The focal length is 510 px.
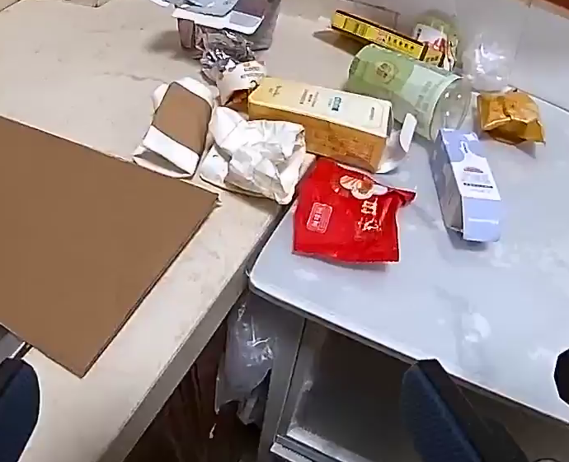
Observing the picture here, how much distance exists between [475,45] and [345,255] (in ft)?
1.05

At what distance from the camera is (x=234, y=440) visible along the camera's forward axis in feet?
2.34

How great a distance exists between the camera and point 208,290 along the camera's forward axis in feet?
1.08

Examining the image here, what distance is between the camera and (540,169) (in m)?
0.46

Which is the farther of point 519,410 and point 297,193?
point 297,193

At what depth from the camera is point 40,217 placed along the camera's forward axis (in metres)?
0.35

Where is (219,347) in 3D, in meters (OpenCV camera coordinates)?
(-0.056, 0.103, 0.438)

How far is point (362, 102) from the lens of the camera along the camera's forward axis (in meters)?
0.42

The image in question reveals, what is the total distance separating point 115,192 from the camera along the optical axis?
0.37 meters

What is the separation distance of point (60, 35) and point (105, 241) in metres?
0.38

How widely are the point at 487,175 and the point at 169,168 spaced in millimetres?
257

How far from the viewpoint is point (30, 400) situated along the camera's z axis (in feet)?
0.31

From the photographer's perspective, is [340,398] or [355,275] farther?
[340,398]

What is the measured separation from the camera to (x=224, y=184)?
39.4 cm

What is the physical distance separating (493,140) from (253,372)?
1.057ft

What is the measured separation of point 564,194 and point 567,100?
172 mm

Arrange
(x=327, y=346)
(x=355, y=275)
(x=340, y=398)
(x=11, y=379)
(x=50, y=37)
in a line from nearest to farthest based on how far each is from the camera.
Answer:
(x=11, y=379)
(x=355, y=275)
(x=327, y=346)
(x=340, y=398)
(x=50, y=37)

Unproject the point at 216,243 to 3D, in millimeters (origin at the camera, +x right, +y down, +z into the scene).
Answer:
(-48, 9, 358)

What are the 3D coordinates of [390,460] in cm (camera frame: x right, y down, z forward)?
(12.8, 26.2, 53.5)

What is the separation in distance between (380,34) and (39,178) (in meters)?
0.37

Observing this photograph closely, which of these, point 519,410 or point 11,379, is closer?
point 11,379

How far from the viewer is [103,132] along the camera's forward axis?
1.435 feet

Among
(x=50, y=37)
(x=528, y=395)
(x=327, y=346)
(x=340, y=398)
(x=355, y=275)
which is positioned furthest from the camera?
(x=50, y=37)
